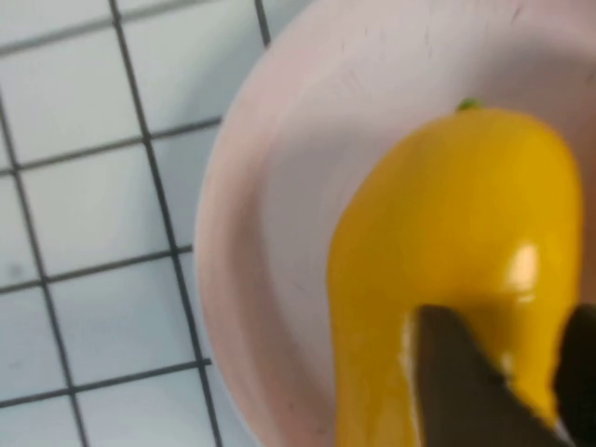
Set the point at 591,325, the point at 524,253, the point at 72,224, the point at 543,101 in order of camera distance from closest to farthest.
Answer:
the point at 591,325, the point at 524,253, the point at 543,101, the point at 72,224

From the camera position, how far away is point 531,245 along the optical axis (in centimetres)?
13.3

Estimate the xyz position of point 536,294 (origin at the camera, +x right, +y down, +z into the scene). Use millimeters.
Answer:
(57, 14, 134)

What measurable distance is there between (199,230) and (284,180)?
3.5cm

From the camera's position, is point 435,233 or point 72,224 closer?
point 435,233

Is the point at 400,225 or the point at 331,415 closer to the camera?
the point at 400,225

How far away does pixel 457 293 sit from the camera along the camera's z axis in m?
0.133

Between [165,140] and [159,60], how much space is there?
2.8cm

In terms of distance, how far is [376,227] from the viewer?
0.473ft

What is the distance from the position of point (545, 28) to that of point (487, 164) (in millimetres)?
78

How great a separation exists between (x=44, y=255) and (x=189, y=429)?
83 millimetres

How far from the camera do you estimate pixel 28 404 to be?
212 mm

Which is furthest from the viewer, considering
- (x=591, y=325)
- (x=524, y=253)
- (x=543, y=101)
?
(x=543, y=101)

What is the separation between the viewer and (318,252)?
0.651ft

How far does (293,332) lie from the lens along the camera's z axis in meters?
0.200

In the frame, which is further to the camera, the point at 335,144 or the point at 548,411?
the point at 335,144

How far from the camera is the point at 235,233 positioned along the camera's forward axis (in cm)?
19.5

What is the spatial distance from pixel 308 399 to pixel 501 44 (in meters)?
0.136

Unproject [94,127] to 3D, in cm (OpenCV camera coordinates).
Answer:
(-7.2, -3.9, 20.5)

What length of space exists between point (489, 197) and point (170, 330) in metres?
0.124

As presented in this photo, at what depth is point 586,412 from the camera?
0.104 meters

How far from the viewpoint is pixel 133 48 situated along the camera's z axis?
203 mm

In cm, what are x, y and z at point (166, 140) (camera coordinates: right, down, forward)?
(-4.6, -3.5, 20.3)
